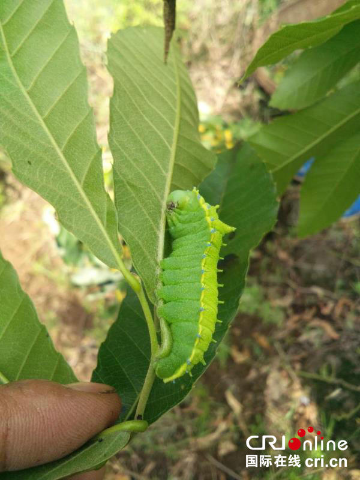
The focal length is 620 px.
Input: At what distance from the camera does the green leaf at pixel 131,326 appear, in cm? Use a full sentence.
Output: The green leaf at pixel 131,326 is at a depth of 17.0 centimetres.
